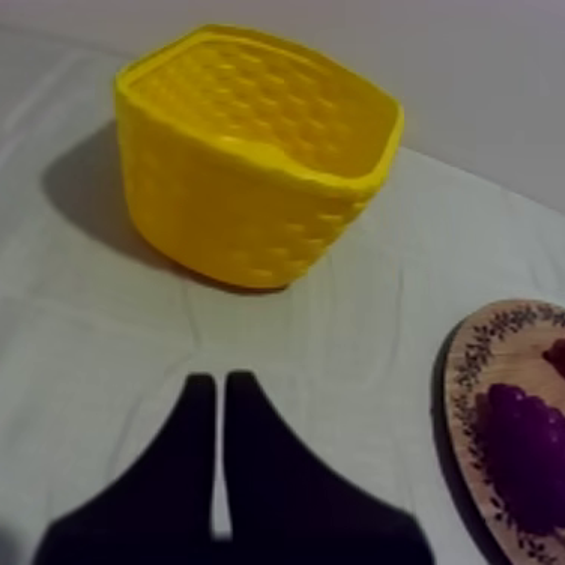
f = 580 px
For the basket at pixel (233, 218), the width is 18.2 cm.
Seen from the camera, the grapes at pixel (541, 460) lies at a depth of 30.9 cm.
